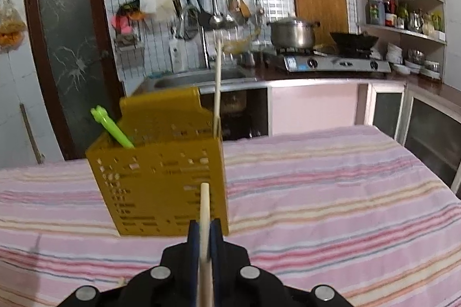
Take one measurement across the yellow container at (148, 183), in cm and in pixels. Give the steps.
Physical span ≈ 18.6 cm
Edge pixels: (149, 93), (161, 235)
Apparent span = √((161 - 149)² + (235 - 93)²) = 143 px
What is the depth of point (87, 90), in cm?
151.7
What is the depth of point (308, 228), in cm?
27.6
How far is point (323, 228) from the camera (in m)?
0.27
